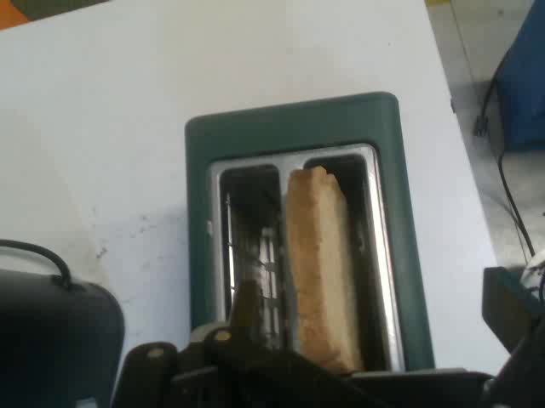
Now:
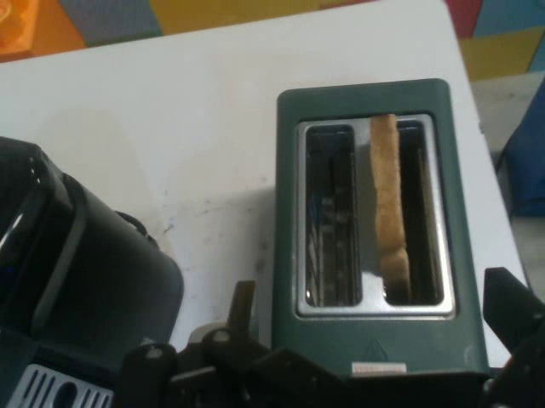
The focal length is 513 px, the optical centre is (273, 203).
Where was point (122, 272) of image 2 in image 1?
[26, 353]
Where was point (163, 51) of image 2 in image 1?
[76, 32]
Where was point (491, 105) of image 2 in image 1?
[480, 26]
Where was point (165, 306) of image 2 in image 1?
[100, 356]
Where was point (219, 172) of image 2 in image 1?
[153, 182]
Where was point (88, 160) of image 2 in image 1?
[5, 176]
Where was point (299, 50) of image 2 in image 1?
[235, 18]
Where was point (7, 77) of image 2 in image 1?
out of view
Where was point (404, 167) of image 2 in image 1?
[346, 204]
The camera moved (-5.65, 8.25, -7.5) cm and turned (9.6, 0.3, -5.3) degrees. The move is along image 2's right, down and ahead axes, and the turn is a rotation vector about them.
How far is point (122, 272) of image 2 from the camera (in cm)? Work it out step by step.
Match in image 1: (26, 353)
Lens distortion: small
With the camera's turn undone = (26, 353) rotated by (-9.6, -0.3, 5.3) degrees = (-11, 427)
Disparity in y = 427 - 272 = 155 px
Pixels from centre = 427 - 203 = 224 px
Depth = (focal length * move down - pixels from centre * move ahead) / disparity = (513 * 8.25 - 224 * (-7.5)) / 155 = (4232.25 - (-1680)) / 155 = 5912.25 / 155 = 38.1 cm
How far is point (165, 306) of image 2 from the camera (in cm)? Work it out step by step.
Match in image 1: (100, 356)
Lens distortion: small
With the camera's turn undone = (100, 356) rotated by (-9.6, -0.3, 5.3) degrees = (67, 437)
Disparity in y = 437 - 306 = 131 px
Pixels from centre = 437 - 203 = 234 px
Depth = (focal length * move down - pixels from centre * move ahead) / disparity = (513 * 8.25 - 234 * (-7.5)) / 131 = (4232.25 - (-1755)) / 131 = 5987.25 / 131 = 45.7 cm
